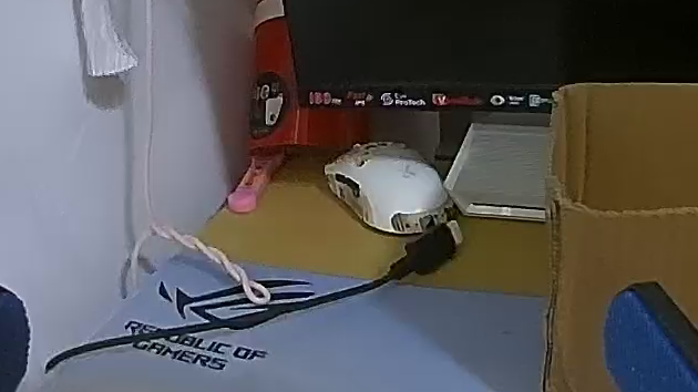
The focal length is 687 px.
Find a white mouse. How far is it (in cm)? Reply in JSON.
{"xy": [395, 192], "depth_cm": 45.0}
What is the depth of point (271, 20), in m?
0.580
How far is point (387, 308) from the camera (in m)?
0.365
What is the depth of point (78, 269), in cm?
40.6
